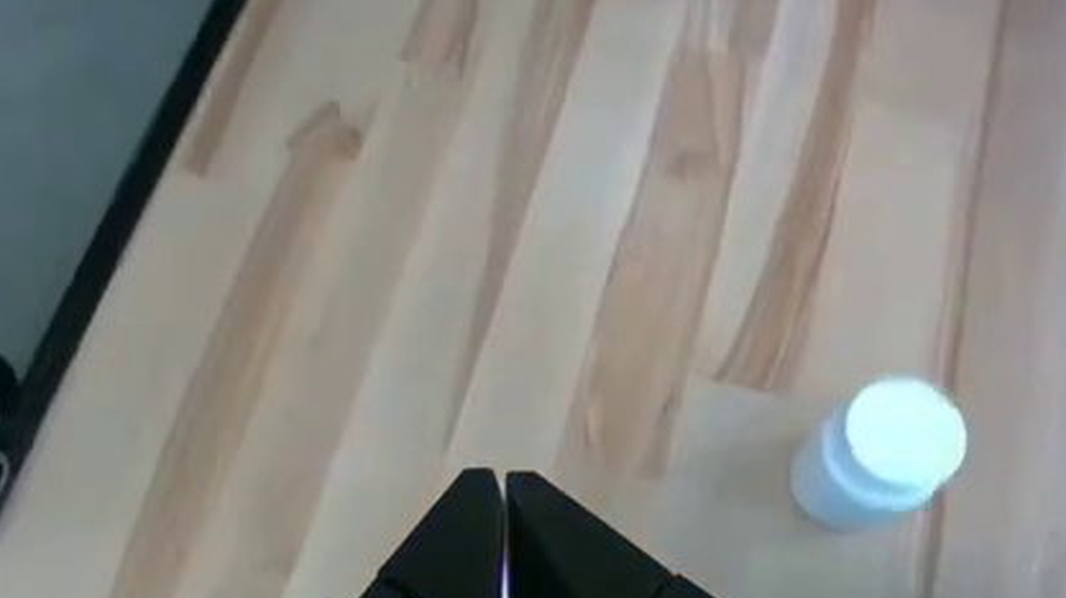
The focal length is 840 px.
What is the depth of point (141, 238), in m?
0.416
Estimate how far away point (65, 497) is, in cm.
37.3
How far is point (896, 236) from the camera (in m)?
0.358
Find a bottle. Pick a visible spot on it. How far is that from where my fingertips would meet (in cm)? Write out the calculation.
Where the fingertips would meet: pixel (517, 515), depth ≈ 10.9 cm
Bottle: pixel (878, 458), depth ≈ 25.9 cm
Forward = object depth − fingertip depth = 25.9 − 10.9 = 15.0 cm
Right of the fingertips ≈ 12.8 cm
Down from the fingertips ≈ 0.8 cm
Distance = √(forward² + right² + down²) = √(15.0² + 12.8² + 0.8²) = 19.7 cm
